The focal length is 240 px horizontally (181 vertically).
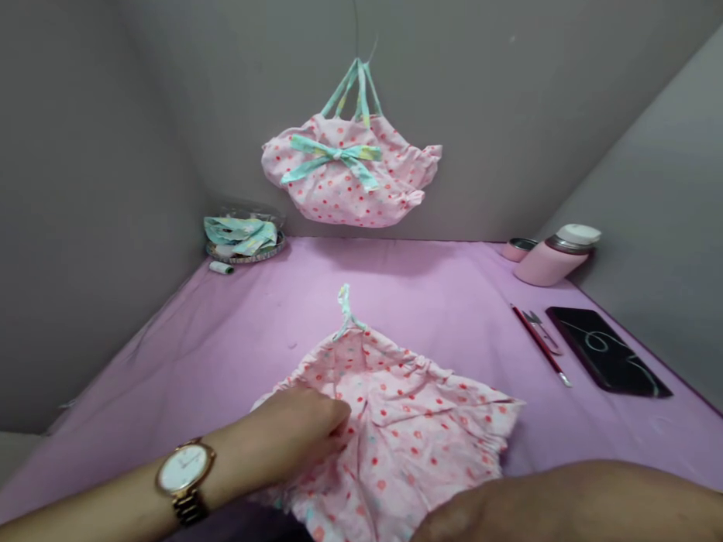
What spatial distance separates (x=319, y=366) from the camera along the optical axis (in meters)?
0.295

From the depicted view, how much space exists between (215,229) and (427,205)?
0.508 meters

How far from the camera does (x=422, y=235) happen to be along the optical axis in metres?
0.654

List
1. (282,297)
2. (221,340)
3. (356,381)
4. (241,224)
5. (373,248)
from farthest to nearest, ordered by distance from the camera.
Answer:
(373,248), (241,224), (282,297), (221,340), (356,381)

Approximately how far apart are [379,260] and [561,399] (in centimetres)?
40.3

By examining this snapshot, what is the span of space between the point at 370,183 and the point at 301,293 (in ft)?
0.906

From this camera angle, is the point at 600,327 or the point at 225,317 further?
the point at 600,327

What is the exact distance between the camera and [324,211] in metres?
0.407

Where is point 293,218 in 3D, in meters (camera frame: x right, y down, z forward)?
(-0.181, -0.186, 0.620)

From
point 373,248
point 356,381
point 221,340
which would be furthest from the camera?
point 373,248

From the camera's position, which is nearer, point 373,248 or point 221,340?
point 221,340

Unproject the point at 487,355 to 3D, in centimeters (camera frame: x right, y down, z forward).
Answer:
(18.2, 16.4, 37.3)

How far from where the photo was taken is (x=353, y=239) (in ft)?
2.067

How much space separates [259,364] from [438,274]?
1.342 feet

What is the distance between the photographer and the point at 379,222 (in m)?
0.430

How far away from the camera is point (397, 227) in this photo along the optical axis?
0.644 metres

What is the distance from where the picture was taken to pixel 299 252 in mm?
574

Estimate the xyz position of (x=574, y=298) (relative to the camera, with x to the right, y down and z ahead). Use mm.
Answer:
(401, 69, 504)

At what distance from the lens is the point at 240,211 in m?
0.556

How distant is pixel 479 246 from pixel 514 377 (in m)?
0.416

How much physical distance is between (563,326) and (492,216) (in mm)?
373

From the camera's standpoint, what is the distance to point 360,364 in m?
0.318

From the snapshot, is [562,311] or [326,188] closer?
[326,188]
